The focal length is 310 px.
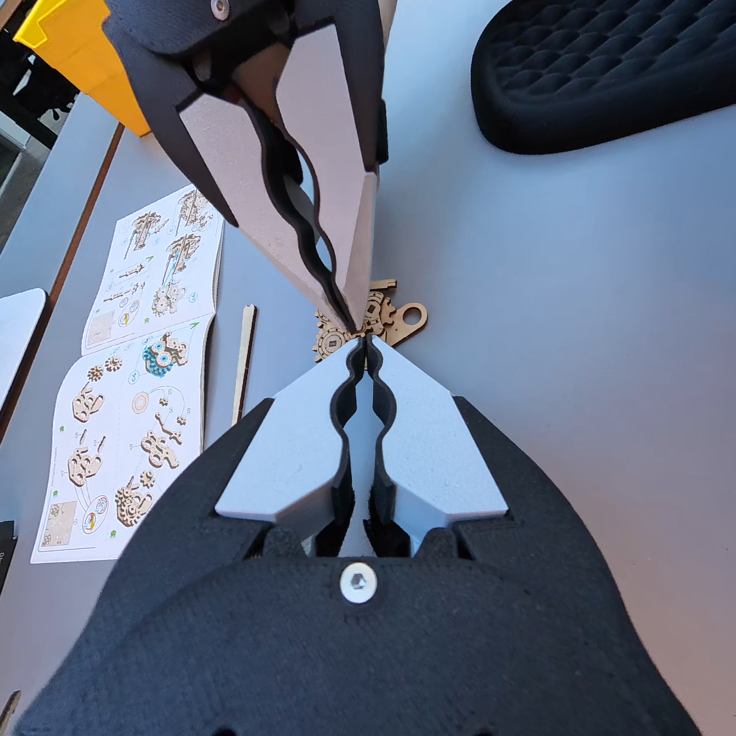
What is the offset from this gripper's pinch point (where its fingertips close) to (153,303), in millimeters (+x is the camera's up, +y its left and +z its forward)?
(38, 171, 94)

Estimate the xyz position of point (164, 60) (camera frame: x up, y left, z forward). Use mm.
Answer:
(106, 70, 106)

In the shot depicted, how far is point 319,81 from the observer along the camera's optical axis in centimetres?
10.3

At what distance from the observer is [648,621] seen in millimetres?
101

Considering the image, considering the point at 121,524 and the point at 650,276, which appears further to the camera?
the point at 121,524

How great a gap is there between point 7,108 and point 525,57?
2652 millimetres

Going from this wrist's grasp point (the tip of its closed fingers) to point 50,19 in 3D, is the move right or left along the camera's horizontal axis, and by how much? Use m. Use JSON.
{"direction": "left", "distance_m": 0.269}

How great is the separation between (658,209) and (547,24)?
134 mm

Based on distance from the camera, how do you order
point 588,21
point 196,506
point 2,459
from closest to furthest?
point 196,506 → point 588,21 → point 2,459

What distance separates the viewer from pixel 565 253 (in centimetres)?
15.0

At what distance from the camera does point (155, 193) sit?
0.310 meters

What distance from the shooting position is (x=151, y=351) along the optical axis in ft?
0.734

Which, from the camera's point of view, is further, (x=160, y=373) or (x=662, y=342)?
(x=160, y=373)

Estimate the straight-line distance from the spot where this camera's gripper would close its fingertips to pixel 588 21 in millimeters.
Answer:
214

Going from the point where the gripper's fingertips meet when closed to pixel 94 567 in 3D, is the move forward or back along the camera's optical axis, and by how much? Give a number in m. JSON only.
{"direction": "forward", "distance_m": 0.034}

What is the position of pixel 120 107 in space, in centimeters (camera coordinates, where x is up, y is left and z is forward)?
(28.1, 26.6, 33.2)

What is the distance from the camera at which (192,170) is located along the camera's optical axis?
0.121 metres

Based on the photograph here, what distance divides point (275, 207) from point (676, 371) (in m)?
0.170

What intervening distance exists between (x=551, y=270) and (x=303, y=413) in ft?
0.451

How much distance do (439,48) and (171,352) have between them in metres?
0.297

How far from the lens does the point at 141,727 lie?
3.8 centimetres

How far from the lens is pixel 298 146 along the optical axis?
0.370ft

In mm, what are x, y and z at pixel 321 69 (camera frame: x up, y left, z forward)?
(98, 15, 101)

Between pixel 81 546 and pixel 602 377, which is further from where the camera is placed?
pixel 81 546

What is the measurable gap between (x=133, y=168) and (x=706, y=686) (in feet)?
1.791

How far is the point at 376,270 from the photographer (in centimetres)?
18.6

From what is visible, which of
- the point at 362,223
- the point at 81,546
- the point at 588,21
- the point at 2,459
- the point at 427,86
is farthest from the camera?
the point at 2,459
